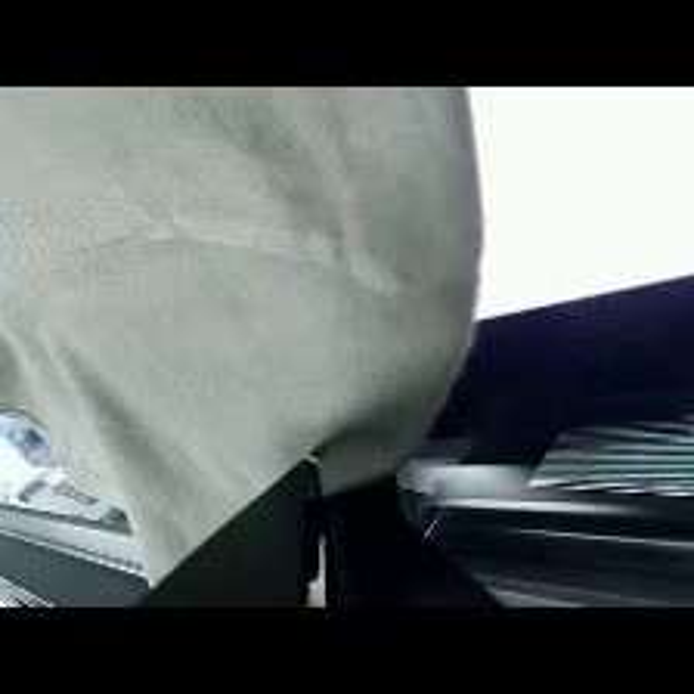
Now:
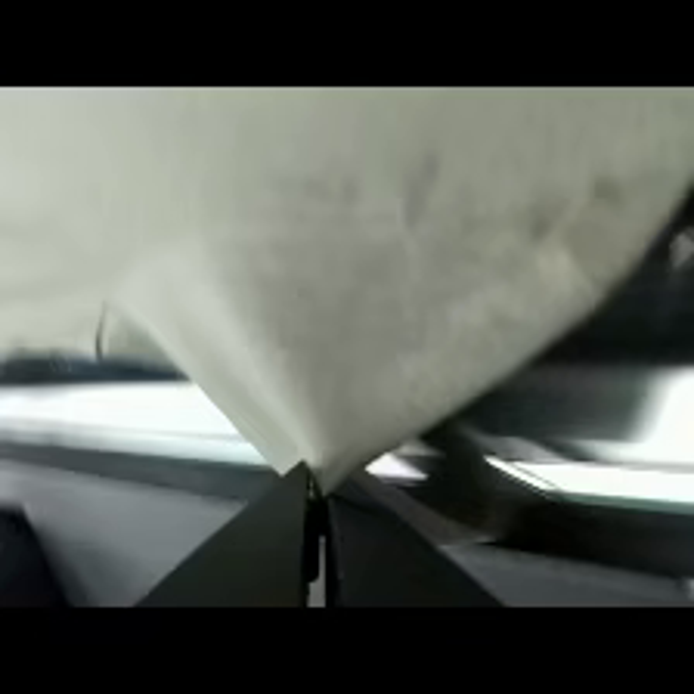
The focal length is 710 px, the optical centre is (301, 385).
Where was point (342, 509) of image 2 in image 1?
on the gripper
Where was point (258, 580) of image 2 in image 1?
on the gripper
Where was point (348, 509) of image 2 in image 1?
on the gripper
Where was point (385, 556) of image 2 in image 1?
on the gripper
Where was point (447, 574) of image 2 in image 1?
on the gripper
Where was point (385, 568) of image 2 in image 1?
on the gripper
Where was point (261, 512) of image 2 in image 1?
on the gripper
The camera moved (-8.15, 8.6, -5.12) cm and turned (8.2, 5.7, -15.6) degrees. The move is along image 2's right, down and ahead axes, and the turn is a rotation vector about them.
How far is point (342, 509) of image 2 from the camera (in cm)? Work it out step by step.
Same point in image 1: it moves with the camera, so can't triangulate
Depth ≈ 13.6 cm
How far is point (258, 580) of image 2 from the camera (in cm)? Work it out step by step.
Same point in image 1: it moves with the camera, so can't triangulate
Depth ≈ 10.6 cm
